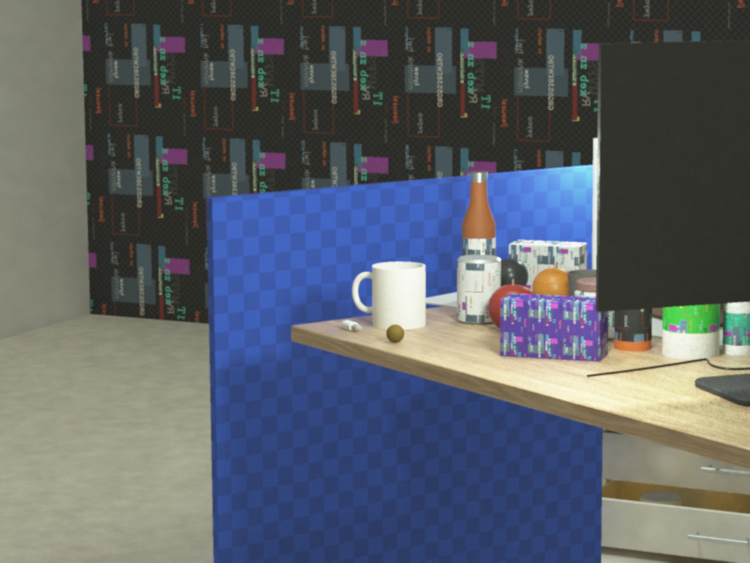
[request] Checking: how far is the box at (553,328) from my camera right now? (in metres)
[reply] 3.25
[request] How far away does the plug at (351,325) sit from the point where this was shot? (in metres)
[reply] 3.50
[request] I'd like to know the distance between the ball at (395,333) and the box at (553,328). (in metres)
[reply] 0.28
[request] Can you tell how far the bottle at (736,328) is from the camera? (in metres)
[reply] 3.27
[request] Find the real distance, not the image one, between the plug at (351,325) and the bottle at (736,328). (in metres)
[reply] 0.64
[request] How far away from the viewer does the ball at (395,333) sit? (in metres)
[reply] 3.39
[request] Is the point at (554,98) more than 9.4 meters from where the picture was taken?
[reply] No.
